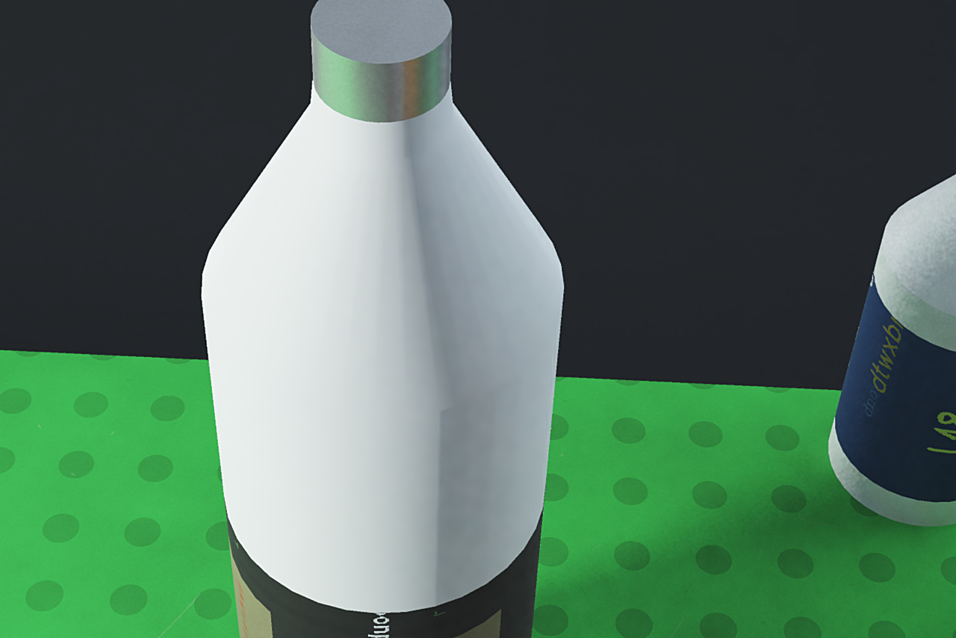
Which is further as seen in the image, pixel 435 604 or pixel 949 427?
pixel 949 427

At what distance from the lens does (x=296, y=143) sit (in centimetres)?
40.5

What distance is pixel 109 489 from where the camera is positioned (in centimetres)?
68.8

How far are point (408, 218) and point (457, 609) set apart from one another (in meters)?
0.125

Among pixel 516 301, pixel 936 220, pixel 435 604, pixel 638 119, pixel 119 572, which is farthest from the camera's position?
pixel 638 119

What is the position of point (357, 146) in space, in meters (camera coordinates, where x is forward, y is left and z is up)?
(0.391, 0.026, 0.037)

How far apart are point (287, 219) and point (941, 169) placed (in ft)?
5.229

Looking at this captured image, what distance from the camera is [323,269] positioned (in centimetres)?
40.3

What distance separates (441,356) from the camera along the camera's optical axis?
0.410 meters

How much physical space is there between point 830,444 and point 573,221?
1.134 m

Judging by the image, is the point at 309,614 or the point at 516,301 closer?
the point at 516,301

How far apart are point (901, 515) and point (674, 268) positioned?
3.645 ft

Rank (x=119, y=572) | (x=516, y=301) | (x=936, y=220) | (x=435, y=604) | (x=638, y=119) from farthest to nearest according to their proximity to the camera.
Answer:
(x=638, y=119)
(x=119, y=572)
(x=936, y=220)
(x=435, y=604)
(x=516, y=301)

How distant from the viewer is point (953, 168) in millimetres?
1906

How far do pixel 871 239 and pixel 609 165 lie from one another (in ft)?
0.916

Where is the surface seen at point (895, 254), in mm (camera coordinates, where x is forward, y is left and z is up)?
(624, -144, 22)

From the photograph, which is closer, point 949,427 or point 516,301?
point 516,301

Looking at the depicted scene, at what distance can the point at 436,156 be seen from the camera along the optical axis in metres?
0.397

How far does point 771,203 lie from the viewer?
1.859 m

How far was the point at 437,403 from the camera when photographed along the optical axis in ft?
1.355

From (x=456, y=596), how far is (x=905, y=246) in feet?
0.769

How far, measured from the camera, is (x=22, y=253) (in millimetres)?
1775

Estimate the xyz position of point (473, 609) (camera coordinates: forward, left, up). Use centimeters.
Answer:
(48.0, 0.1, -7.7)
